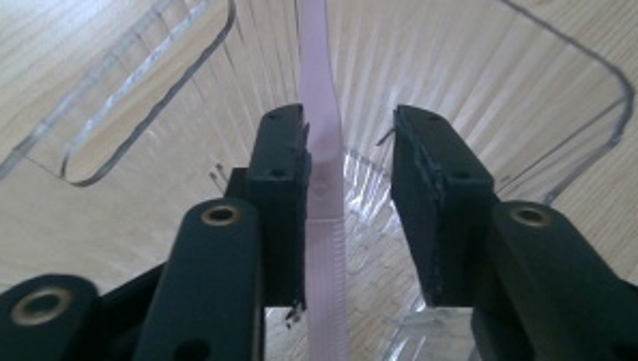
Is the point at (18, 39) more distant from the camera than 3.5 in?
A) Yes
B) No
A
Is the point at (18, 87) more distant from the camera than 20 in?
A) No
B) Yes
A
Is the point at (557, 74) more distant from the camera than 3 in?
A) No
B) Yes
B
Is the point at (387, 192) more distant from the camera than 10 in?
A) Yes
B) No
B
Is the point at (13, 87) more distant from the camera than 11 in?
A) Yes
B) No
B
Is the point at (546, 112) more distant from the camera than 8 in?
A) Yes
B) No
B
